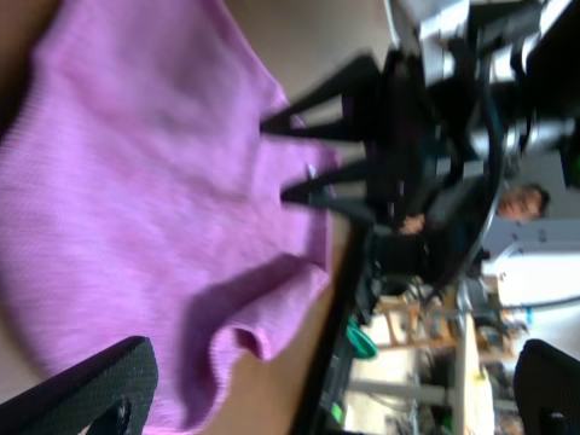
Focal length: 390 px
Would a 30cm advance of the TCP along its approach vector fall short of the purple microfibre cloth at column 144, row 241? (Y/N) N.
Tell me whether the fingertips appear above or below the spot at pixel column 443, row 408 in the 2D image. Above.
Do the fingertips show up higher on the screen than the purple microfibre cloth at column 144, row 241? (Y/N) N.
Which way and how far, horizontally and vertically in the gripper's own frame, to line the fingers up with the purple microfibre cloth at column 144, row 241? Left: 11.2cm, then down: 4.3cm.
